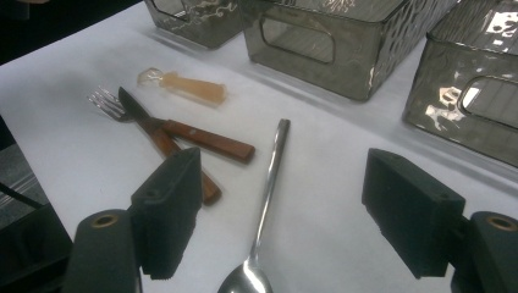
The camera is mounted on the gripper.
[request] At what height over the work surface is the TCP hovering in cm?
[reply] about 8.5 cm
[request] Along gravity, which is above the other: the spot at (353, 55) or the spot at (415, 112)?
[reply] the spot at (353, 55)
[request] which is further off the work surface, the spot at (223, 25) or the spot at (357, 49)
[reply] the spot at (357, 49)
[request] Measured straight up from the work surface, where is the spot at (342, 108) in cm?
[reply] about 0.0 cm
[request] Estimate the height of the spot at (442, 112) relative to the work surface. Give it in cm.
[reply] about 2.6 cm
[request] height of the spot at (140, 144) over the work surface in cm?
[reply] about 0.0 cm
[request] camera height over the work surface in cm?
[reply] about 17.7 cm
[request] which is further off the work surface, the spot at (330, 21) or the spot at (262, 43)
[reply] the spot at (330, 21)
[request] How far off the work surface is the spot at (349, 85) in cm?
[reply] about 1.6 cm
